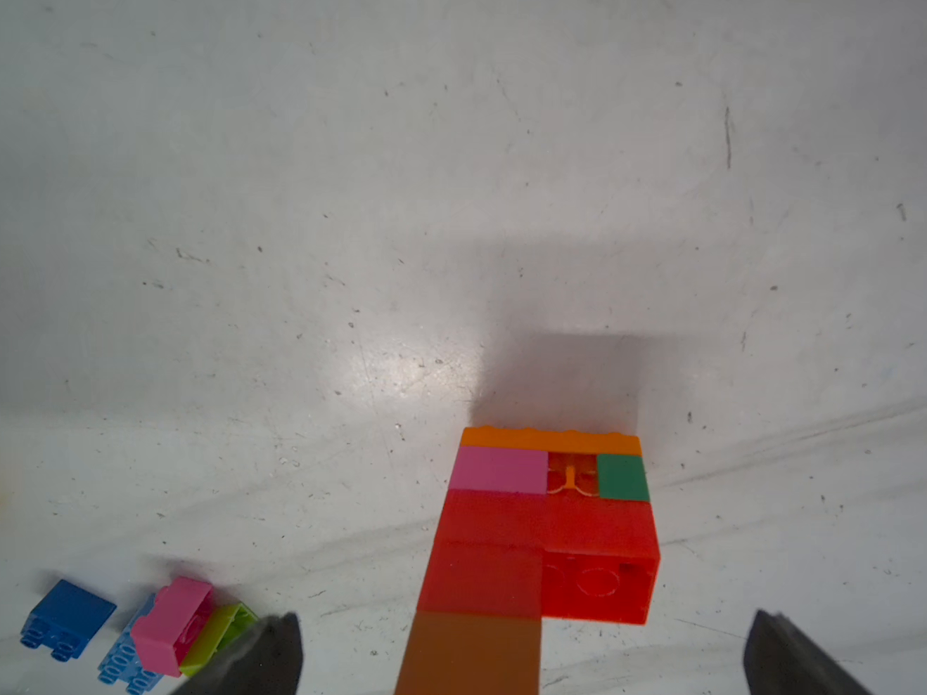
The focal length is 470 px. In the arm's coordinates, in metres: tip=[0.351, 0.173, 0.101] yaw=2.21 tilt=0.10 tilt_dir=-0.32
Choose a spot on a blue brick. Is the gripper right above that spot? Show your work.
Blue brick: at (69, 615)
Spot straight below the gripper: (547, 395)
Offset right in the picture ≈ -0.256 m
Offset up in the picture ≈ -0.143 m
Picture right, in the arm's axes = (cos(yaw), sin(yaw)) = (cos(2.21), sin(2.21)) = (-0.597, 0.803)
Picture up, in the arm's axes = (-sin(yaw), cos(yaw)) = (-0.803, -0.597)
Move = offset right × picture right + offset up × picture up = -0.256 × (-0.597, 0.803) + (-0.143) × (-0.803, -0.597) = (0.268, -0.120) m
Target = tip + move = (0.351, 0.173) + (0.268, -0.120) = (0.619, 0.053) m
Length of the move = √(0.268² + (-0.120)²) = 0.294 m
Lined up (within 0.02 m)? 0.294 ≥ 0.02, so no
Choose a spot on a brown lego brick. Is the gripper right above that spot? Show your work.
Brown lego brick: at (468, 688)
Spot straight below the gripper: (547, 395)
Offset right in the picture ≈ -0.014 m
Offset up in the picture ≈ -0.022 m
Picture right, in the arm's axes = (cos(yaw), sin(yaw)) = (cos(2.21), sin(2.21)) = (-0.597, 0.803)
Picture up, in the arm's axes = (-sin(yaw), cos(yaw)) = (-0.803, -0.597)
Move = offset right × picture right + offset up × picture up = -0.014 × (-0.597, 0.803) + (-0.022) × (-0.803, -0.597) = (0.026, 0.002) m
Target = tip + move = (0.351, 0.173) + (0.026, 0.002) = (0.377, 0.175) m
Length of the move = √(0.026² + 0.002²) = 0.026 m
Lined up (within 0.02 m)? 0.026 ≥ 0.02, so no
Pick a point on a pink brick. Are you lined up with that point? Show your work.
Pink brick: at (491, 469)
Spot straight below the gripper: (547, 395)
Offset right in the picture ≈ -0.017 m
Offset up in the picture ≈ -0.013 m
Picture right, in the arm's axes = (cos(yaw), sin(yaw)) = (cos(2.21), sin(2.21)) = (-0.597, 0.803)
Picture up, in the arm's axes = (-sin(yaw), cos(yaw)) = (-0.803, -0.597)
Move = offset right × picture right + offset up × picture up = -0.017 × (-0.597, 0.803) + (-0.013) × (-0.803, -0.597) = (0.021, -0.006) m
Target = tip + move = (0.351, 0.173) + (0.021, -0.006) = (0.372, 0.167) m
Length of the move = √(0.021² + (-0.006)²) = 0.022 m
Lined up (within 0.02 m)? 0.022 ≥ 0.02, so no
